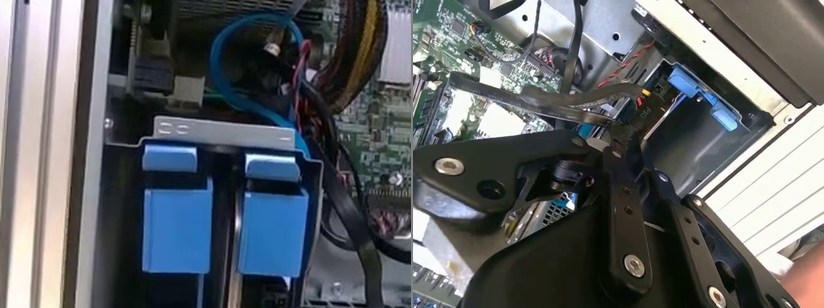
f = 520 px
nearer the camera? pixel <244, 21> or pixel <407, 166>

pixel <244, 21>

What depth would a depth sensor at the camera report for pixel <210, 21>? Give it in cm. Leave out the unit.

23.5

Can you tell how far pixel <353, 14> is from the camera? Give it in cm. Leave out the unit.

21.9

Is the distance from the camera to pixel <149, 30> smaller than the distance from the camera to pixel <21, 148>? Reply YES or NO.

YES

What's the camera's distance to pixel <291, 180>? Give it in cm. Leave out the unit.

15.8

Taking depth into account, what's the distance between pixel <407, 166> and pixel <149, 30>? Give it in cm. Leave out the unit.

18.7

